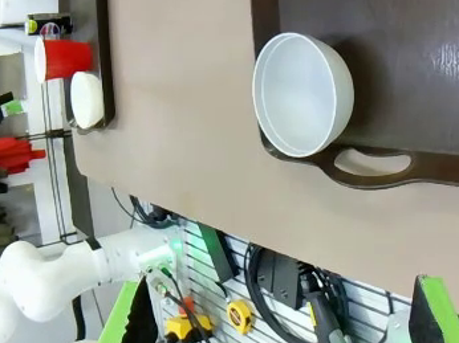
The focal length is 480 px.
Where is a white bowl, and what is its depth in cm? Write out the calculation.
Location: (301, 78)
Endpoints: (303, 35), (303, 156)
Span in the image = 156 - 35 = 121 px
Actual span ≈ 11.2 cm
Distance from the camera = focal length * actual span / span in the image = 480 * 11.2 / 121 = 44.4 cm
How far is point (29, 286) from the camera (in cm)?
84.5
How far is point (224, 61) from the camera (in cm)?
59.9
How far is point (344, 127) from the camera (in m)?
0.46
